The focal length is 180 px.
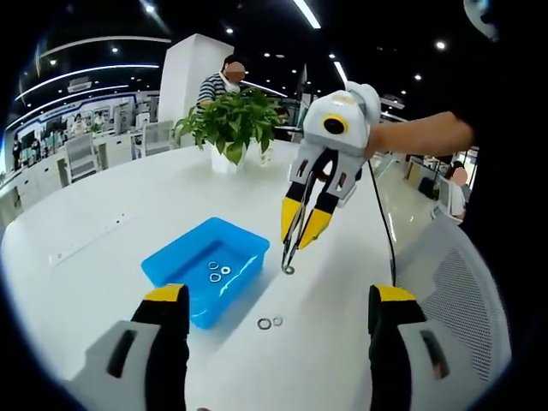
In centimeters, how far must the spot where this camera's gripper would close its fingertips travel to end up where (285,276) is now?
18.0

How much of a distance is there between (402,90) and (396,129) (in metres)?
5.14

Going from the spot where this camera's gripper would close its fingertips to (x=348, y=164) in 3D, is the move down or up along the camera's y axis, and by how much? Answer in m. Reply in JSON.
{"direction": "up", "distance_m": 0.108}

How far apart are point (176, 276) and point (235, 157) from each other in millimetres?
439

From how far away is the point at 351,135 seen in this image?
0.17 metres

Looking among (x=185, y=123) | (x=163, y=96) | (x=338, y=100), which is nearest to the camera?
(x=338, y=100)

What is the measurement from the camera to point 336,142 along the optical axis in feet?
0.63

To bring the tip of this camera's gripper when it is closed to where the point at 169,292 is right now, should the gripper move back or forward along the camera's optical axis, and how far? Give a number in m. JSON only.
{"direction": "back", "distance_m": 0.032}

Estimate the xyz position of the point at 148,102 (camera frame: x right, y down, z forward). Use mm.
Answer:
(-3938, -3167, 3768)

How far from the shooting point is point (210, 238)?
313 mm

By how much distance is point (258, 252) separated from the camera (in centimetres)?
29.0

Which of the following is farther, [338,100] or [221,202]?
[221,202]

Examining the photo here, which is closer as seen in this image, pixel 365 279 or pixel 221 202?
pixel 365 279

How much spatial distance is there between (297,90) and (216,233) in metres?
1.83

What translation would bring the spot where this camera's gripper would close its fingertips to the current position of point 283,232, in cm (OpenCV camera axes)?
(0.3, -3.0, 7.6)

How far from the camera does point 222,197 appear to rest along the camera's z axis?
1.641 ft

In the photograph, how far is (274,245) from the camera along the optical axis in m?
0.35

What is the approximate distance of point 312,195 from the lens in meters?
0.60

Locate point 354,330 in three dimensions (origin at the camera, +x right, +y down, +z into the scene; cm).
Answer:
(10.9, 17.8, 19.6)

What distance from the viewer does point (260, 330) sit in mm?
192

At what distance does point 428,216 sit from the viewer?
259.1cm

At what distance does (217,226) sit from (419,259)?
1.343ft

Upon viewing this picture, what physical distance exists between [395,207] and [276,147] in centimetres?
249.6

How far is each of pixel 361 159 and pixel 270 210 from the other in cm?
31.0

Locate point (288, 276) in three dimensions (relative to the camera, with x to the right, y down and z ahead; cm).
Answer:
(1.9, 11.8, 28.4)

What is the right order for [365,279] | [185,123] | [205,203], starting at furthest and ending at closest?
[185,123], [205,203], [365,279]

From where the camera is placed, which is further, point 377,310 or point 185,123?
point 185,123
